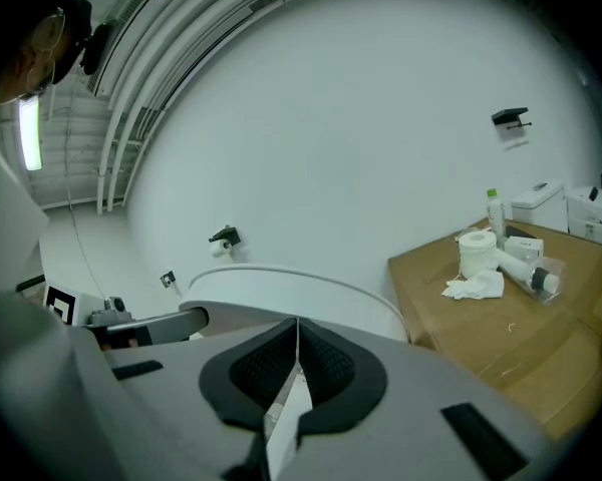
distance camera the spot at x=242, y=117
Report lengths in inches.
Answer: I'd say 27.6 inches.
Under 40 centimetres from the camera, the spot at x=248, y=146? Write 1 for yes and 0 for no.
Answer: 0
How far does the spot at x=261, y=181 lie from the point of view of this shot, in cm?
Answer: Depth: 75.0 centimetres.
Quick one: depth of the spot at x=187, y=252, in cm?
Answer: The depth is 109.6 centimetres.
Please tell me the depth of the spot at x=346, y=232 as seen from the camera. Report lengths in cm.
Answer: Roughly 66.7 centimetres from the viewpoint.
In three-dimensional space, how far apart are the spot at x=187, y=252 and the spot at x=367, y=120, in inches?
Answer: They're about 59.4 inches apart.
